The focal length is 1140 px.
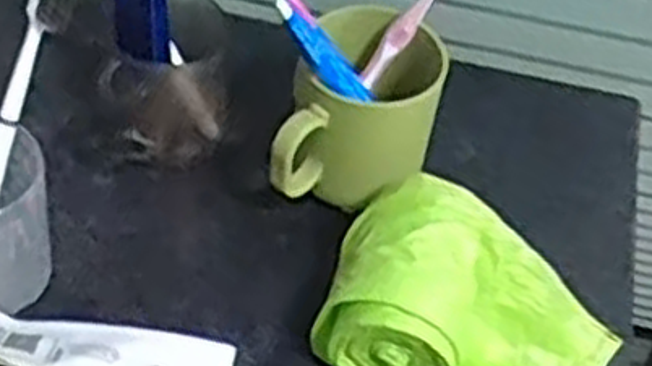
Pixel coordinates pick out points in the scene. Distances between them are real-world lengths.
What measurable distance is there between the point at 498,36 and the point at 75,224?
13.06 inches

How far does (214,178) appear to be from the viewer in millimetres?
706

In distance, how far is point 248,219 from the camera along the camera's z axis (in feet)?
2.269

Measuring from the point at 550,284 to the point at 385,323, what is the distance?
11.8 centimetres

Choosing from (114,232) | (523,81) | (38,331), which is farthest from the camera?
(523,81)

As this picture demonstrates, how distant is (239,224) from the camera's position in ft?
2.251

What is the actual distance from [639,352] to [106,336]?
63.4 cm

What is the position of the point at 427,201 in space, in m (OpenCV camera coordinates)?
(0.055, 0.010, 0.617)

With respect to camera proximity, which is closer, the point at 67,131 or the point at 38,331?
the point at 38,331

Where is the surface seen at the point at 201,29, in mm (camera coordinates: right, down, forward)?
(-76, -94, 702)

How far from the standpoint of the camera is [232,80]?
708mm

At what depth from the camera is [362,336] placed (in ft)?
1.907

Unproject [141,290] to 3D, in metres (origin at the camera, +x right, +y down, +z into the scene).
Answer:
(-0.106, 0.062, 0.653)

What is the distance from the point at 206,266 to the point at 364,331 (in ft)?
0.417

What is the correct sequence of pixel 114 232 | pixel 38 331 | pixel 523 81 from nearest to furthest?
pixel 38 331, pixel 114 232, pixel 523 81

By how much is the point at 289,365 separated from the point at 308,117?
0.138m

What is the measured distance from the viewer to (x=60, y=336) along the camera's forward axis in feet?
1.987

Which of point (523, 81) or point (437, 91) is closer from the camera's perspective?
point (437, 91)

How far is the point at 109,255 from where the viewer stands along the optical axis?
66.6 centimetres

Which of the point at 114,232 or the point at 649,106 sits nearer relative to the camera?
the point at 114,232

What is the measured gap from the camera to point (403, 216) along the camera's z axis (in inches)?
24.11

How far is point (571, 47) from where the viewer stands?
80.4 centimetres

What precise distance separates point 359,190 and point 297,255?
0.054 metres
